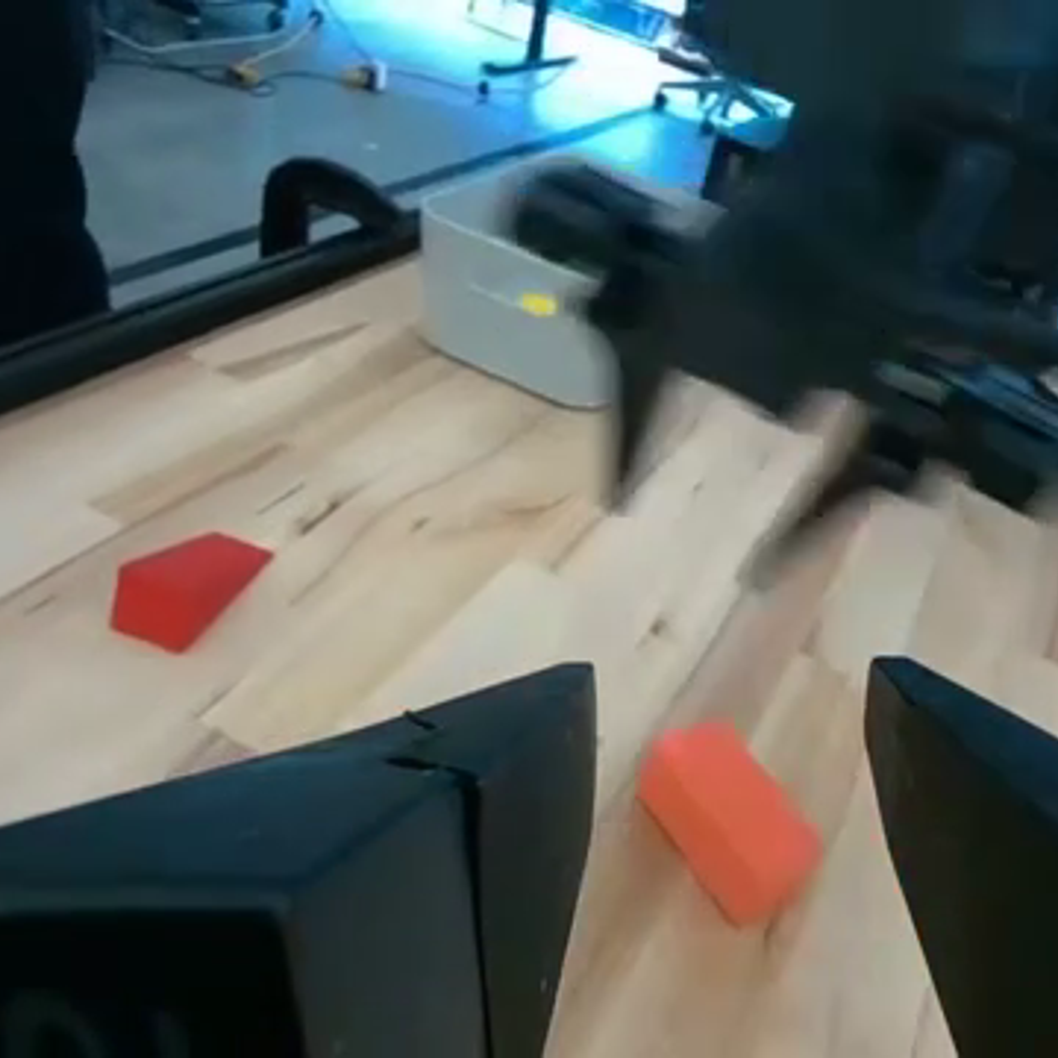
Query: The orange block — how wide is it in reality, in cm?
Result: 4.1cm
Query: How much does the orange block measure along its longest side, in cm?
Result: 6.9cm
